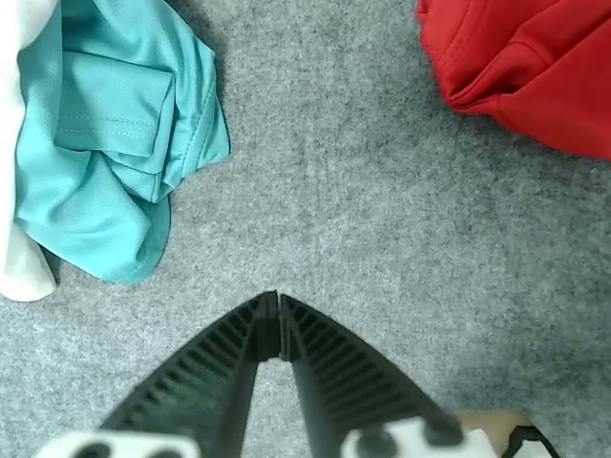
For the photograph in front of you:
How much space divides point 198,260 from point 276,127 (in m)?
0.09

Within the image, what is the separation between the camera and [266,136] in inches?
9.40

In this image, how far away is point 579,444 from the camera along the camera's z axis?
0.795 feet

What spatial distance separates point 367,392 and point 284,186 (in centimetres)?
16.5

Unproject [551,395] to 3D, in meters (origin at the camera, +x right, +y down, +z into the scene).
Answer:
(0.138, 0.092, 0.240)

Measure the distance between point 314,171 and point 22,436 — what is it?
268mm

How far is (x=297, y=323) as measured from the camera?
0.381 ft

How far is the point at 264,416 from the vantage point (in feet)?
0.87

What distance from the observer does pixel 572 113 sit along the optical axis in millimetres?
189

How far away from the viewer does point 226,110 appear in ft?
0.79

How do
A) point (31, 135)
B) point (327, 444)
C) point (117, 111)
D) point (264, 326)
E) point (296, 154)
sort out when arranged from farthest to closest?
point (296, 154), point (117, 111), point (31, 135), point (264, 326), point (327, 444)

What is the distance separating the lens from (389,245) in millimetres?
238

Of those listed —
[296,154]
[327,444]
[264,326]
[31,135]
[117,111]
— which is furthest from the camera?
[296,154]

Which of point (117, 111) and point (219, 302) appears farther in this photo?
point (219, 302)

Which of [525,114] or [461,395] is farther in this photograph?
[461,395]

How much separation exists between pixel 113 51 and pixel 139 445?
19.1 cm

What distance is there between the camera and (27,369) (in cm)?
28.4

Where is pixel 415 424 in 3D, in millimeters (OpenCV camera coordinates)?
(20, 35, 78)

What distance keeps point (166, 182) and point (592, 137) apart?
8.32 inches

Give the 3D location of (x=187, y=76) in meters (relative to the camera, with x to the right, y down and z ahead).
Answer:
(-0.058, -0.077, 0.217)

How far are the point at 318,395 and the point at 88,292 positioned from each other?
0.23 m

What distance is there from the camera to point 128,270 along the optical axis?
0.24m

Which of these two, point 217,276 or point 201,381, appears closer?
point 201,381
